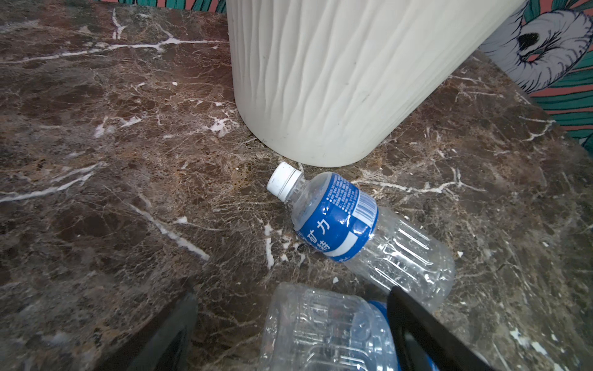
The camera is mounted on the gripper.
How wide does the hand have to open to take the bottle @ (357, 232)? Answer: I'd say 5.1 cm.
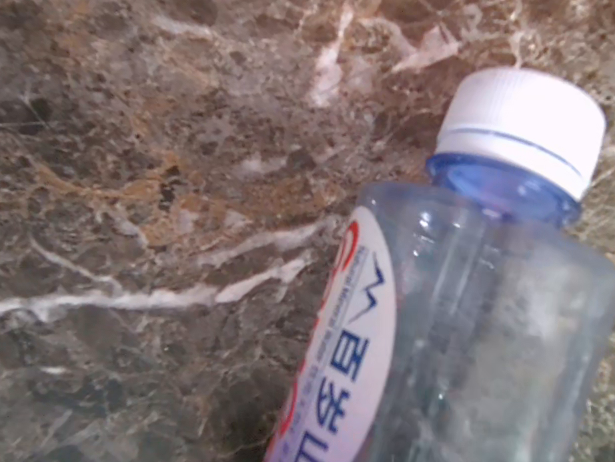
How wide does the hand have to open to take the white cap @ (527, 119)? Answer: I'd say 1.8 cm.
